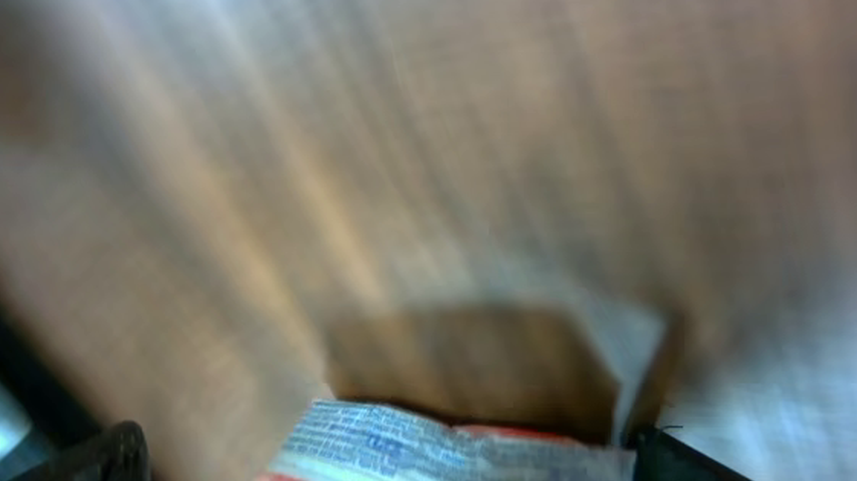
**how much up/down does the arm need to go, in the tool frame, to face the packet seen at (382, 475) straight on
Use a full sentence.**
The vertical component of the packet's offset from the gripper axis, in the wrist image, is 0.8 cm down.

